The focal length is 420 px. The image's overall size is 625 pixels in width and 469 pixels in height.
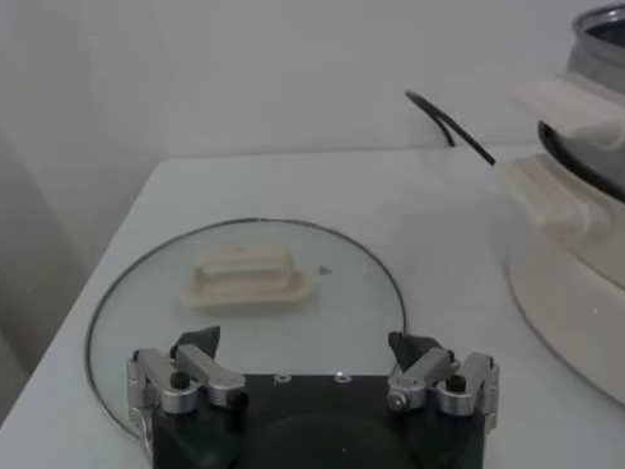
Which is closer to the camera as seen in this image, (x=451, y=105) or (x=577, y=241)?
(x=577, y=241)

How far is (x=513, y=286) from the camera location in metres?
0.395

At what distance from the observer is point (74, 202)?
66.6 cm

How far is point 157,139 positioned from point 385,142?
1.136ft

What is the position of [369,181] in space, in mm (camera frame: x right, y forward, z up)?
(76, 572, 71)

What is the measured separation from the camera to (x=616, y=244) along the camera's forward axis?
0.882ft

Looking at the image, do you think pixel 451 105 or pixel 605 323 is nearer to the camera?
pixel 605 323

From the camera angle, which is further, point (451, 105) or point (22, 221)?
point (22, 221)

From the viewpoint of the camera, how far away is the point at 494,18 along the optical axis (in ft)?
1.825

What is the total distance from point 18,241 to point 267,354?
0.612 m

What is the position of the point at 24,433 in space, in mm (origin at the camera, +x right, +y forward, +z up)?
(-215, 294, -148)

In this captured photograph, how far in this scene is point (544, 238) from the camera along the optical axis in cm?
33.7

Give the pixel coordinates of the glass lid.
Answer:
[245, 306]

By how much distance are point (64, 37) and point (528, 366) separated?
2.124 feet

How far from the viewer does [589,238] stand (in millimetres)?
280

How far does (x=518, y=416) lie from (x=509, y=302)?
114 mm

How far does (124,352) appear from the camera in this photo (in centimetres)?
34.3

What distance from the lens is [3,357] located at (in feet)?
2.151
